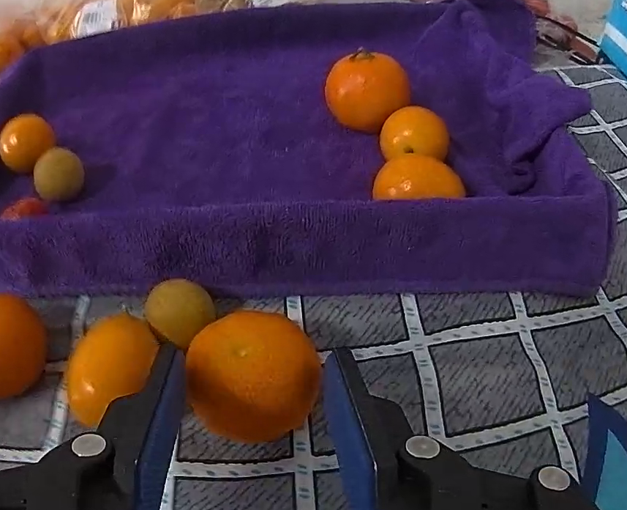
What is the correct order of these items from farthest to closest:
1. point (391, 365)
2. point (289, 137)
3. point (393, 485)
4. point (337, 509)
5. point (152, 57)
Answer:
point (152, 57), point (289, 137), point (391, 365), point (337, 509), point (393, 485)

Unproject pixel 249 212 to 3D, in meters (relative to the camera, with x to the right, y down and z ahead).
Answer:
(-0.021, -0.014, 0.145)

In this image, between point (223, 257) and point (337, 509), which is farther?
point (223, 257)

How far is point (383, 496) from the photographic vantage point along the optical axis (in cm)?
6.8

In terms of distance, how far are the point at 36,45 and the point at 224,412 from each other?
432mm

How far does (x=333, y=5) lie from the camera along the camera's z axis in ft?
0.91

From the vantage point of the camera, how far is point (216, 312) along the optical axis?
0.16m

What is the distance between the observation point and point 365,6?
0.904 ft

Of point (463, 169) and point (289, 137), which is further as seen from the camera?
point (289, 137)

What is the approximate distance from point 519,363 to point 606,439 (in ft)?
0.14

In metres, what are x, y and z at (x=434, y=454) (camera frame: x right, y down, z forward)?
(0.023, 0.035, 0.073)

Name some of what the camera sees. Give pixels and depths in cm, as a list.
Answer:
- greenish fruit [58,173]: 18.8 cm
- purple towel [245,245]: 15.0 cm
- yellow-orange fruit [106,367]: 12.0 cm

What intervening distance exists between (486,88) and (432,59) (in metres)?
0.06

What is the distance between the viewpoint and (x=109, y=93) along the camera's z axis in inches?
10.64

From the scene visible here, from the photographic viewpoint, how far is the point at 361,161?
207 millimetres

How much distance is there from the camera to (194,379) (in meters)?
0.12

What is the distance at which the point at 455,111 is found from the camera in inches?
9.23

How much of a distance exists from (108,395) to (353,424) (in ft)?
0.24
